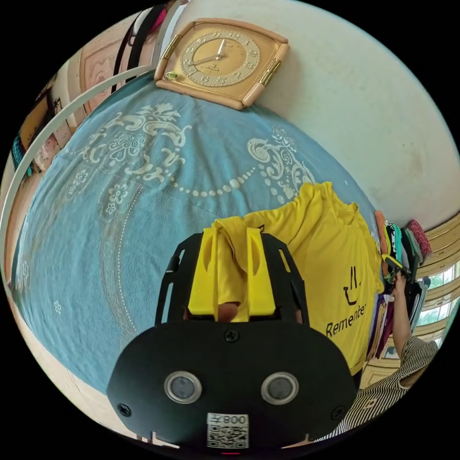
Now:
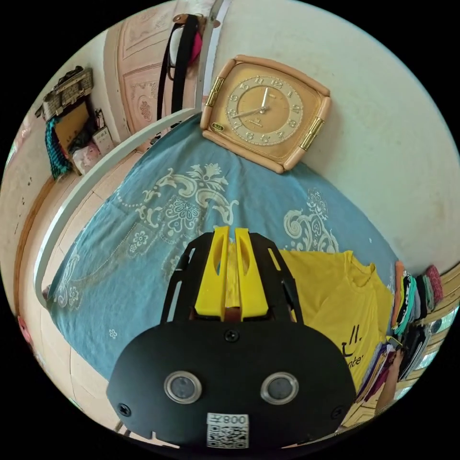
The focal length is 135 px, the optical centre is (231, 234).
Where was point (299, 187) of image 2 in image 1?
[262, 122]
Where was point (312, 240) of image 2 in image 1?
[284, 167]
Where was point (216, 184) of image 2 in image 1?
[167, 117]
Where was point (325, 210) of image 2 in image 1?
[294, 144]
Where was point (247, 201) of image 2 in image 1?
[202, 127]
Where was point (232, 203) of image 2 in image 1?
[184, 128]
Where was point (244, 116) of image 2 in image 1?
[200, 63]
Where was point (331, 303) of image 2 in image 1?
[320, 236]
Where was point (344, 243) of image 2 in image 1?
[319, 176]
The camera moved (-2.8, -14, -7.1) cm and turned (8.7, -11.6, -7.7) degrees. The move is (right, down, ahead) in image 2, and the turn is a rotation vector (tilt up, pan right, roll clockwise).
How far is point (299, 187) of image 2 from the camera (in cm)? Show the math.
In image 1: (262, 122)
Lens distortion: too large to triangulate
Depth by eye ≈ 48.5 cm
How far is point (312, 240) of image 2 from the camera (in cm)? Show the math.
In image 1: (284, 167)
Lens distortion: too large to triangulate
Depth by eye ≈ 41.1 cm
